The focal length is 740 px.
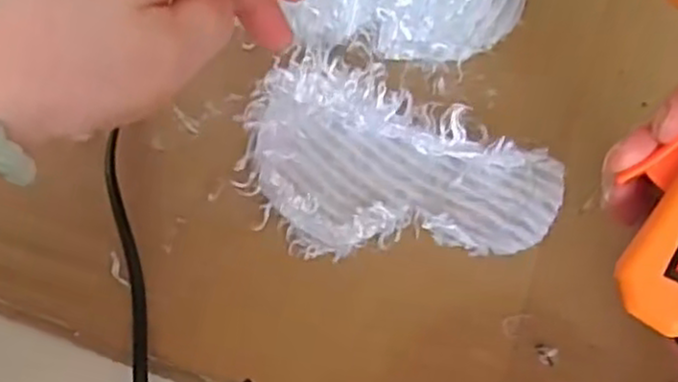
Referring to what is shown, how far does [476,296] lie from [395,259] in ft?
0.117

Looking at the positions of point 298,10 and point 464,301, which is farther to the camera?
point 298,10

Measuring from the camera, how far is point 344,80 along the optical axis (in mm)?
329

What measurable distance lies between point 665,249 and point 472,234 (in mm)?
92

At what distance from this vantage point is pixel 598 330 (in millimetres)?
286

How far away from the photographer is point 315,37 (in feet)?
1.173

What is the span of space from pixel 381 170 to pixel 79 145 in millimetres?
133

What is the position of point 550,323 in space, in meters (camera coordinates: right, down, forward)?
(0.084, 0.053, 0.289)

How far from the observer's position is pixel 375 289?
294 millimetres

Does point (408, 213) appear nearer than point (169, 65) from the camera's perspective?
No

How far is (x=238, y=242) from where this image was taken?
0.302 metres

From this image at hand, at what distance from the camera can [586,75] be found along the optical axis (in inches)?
14.29

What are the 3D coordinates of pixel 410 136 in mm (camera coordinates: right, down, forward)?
(31, -22, 325)

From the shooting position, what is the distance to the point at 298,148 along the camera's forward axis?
32.1 centimetres

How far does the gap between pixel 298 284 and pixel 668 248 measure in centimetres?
13.8

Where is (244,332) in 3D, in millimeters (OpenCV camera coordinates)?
(-37, 56, 283)

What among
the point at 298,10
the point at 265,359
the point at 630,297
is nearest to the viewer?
the point at 630,297

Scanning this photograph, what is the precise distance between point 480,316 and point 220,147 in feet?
0.442

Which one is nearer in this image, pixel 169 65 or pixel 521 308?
pixel 169 65

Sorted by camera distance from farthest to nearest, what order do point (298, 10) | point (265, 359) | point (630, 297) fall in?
point (298, 10) → point (265, 359) → point (630, 297)

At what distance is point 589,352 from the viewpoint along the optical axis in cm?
28.1

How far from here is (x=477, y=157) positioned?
32.3 cm

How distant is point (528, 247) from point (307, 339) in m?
0.101
